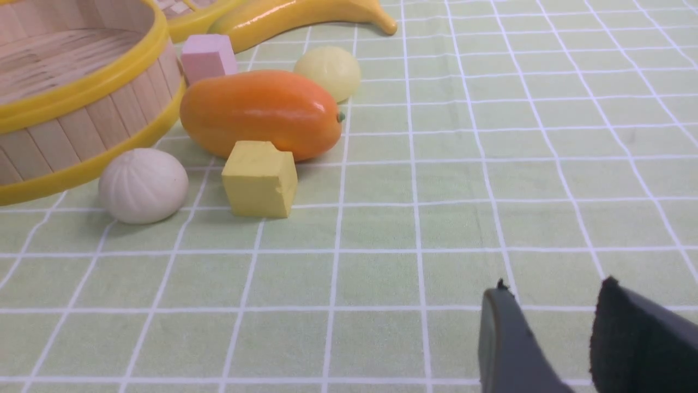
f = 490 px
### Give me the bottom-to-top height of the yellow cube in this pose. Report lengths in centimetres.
Its top is 3.4 cm up.

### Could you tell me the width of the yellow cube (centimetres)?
4.7 cm wide.

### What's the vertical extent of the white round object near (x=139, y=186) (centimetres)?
Its top is 3.9 cm up.

